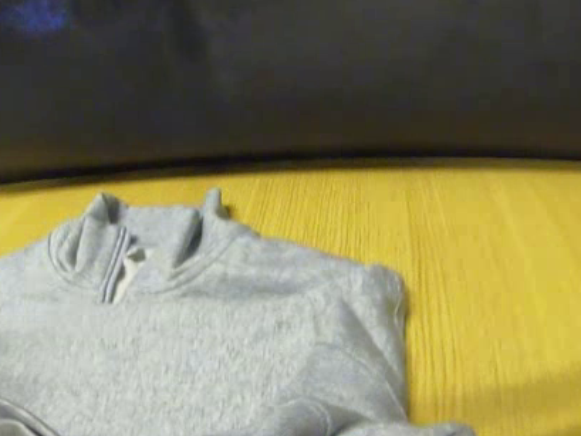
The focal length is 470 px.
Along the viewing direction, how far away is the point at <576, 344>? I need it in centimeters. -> 22.4 centimetres.
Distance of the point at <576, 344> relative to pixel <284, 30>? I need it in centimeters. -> 34.4 centimetres.
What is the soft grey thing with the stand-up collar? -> It is a sweatshirt with a short opening at the neck.
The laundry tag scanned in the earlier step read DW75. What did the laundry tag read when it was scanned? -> DW75
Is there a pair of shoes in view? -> No, there are no shoes in view.
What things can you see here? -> I can see a sweatshirt, a wooden surface and a dark smooth area behind it.
